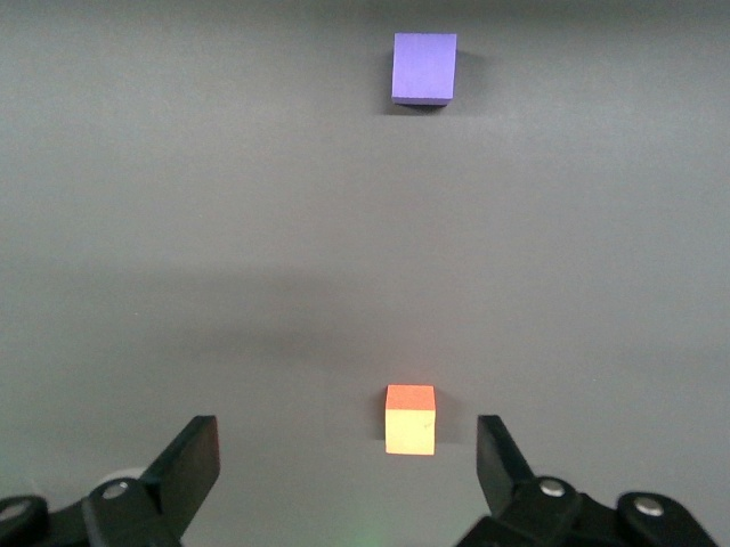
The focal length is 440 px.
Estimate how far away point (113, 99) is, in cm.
53.3
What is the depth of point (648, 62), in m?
0.468
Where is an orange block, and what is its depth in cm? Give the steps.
Location: (411, 419)
Edge pixels: (410, 384), (410, 454)
Span in the image = 454 - 384 = 70 px
Real span: about 8.6 cm
Depth = focal length * real span / span in the image = 440 * 8.6 / 70 = 54.1 cm
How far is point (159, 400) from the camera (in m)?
0.633
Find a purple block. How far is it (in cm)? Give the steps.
Location: (426, 68)
Edge pixels: (393, 68), (454, 70)
Span in the image = sqrt((454 - 393)^2 + (70 - 68)^2) = 61 px
Real span: about 6.1 cm
Depth = focal length * real span / span in the image = 440 * 6.1 / 61 = 44.0 cm
